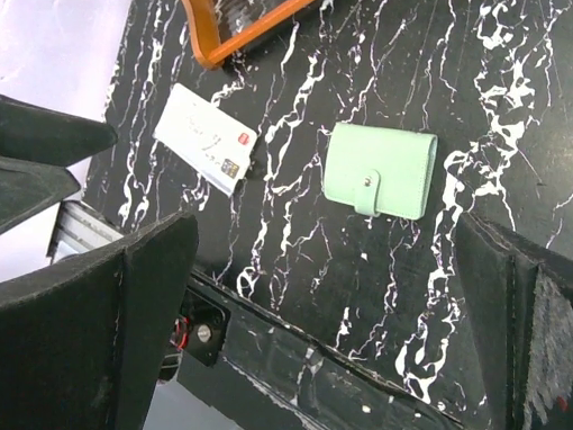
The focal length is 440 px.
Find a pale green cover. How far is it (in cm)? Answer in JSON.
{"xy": [379, 168], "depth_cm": 40.3}
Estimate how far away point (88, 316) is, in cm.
8.9
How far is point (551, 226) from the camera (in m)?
0.340
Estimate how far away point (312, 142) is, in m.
0.468
